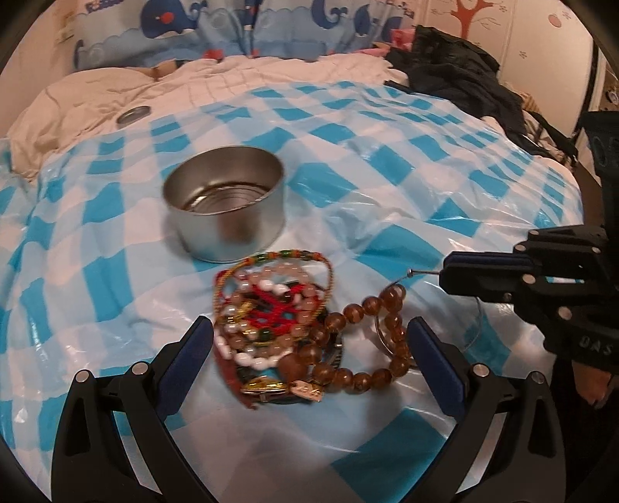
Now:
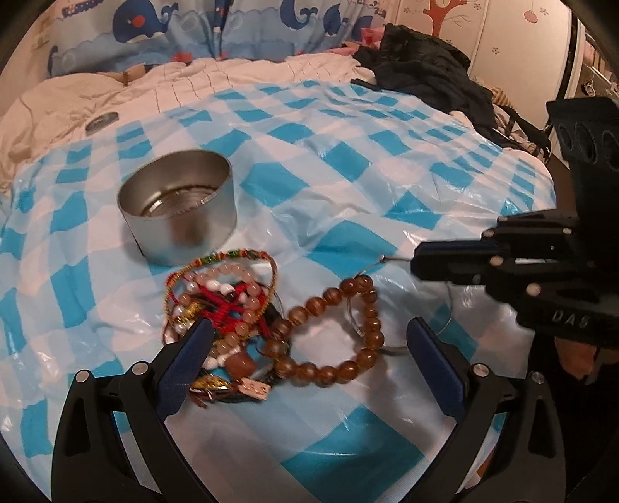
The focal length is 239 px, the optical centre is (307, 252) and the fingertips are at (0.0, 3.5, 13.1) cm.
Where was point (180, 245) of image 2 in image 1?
[228, 242]
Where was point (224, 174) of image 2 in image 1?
[275, 173]
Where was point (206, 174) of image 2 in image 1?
[253, 172]
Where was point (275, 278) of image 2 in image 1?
[332, 281]
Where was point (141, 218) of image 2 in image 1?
[188, 213]
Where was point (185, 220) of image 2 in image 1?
[235, 217]
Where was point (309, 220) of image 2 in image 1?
[357, 223]
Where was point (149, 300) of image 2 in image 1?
[194, 297]
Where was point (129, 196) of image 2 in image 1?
[174, 190]
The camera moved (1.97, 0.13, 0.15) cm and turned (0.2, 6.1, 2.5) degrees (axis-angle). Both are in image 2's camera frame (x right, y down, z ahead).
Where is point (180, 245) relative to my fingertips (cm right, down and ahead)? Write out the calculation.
In image 1: (228, 242)
Lens distortion: too large to triangulate
Depth by eye ≈ 15.4 cm
Right of the camera ≈ -9.1 cm
Down from the camera ≈ -0.5 cm
Offset = (right, down, depth) - fingertips = (-9.1, -0.5, 15.4) - (0.0, 3.5, 13.1) = (-9.1, -4.0, 2.3) cm
Between the fingers? no
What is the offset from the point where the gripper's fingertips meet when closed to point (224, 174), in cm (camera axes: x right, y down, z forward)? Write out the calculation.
In image 1: (275, 173)
Lens distortion: too large to triangulate
Depth by eye ≈ 18.9 cm
Right of the camera ≈ -7.2 cm
Down from the camera ≈ -6.7 cm
Offset = (right, down, depth) - fingertips = (-7.2, -6.7, 18.9) - (0.0, 3.5, 13.1) = (-7.2, -10.2, 5.8) cm
Between the fingers? no
